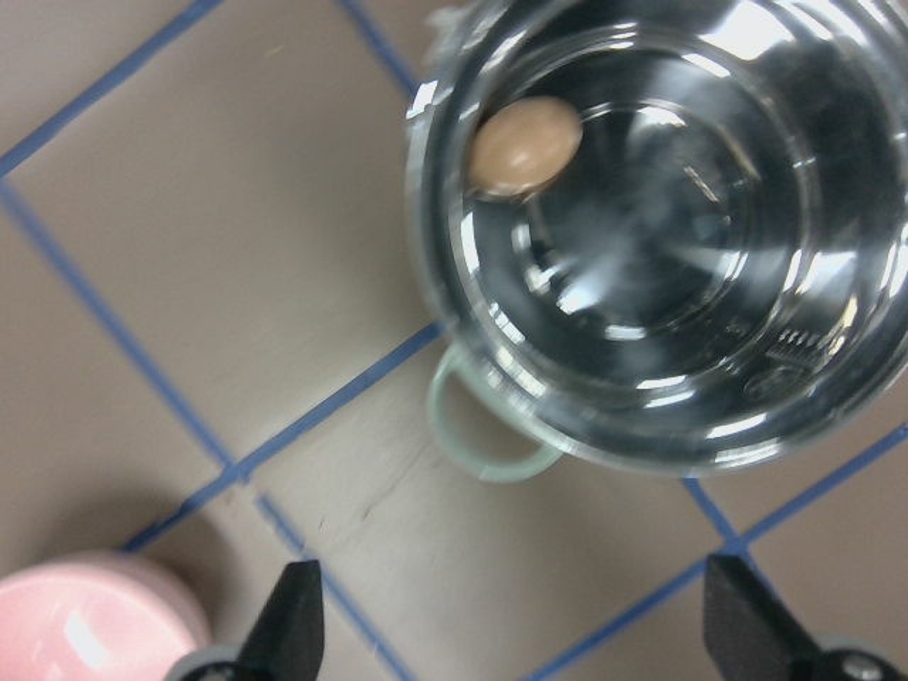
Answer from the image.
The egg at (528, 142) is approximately 6 cm in width.
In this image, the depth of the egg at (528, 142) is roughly 34 cm.
